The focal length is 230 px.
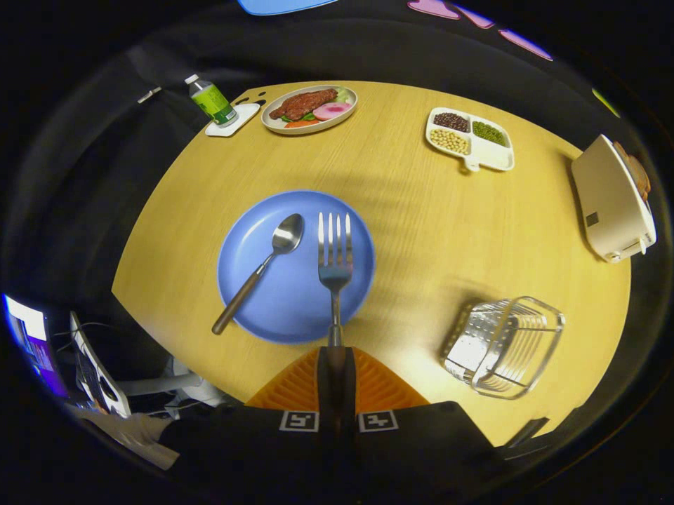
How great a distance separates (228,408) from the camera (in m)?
0.06

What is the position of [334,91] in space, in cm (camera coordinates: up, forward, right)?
(40.2, 38.0, -0.6)

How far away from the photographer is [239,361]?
0.26 m

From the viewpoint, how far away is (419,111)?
367 mm

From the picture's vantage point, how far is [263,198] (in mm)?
334

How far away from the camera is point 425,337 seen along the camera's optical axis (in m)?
0.23

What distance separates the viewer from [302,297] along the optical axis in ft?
0.87

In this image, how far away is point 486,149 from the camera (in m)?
0.29

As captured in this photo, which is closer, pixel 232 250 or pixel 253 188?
pixel 232 250

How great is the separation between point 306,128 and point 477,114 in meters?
0.38

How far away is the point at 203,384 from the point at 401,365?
4.430ft

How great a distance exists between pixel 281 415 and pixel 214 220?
1.173ft

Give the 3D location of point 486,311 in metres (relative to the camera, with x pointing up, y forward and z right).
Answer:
(-0.062, 0.178, 0.142)

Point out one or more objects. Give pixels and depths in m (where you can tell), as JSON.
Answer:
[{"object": "fork", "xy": [334, 263]}, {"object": "spoon", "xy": [263, 268], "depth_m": 0.275}, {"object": "plate", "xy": [295, 312], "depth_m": 0.260}]

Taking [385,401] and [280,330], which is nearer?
[385,401]

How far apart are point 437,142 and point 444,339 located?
332 mm

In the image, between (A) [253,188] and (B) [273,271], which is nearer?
(B) [273,271]

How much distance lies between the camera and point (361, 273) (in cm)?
25.7
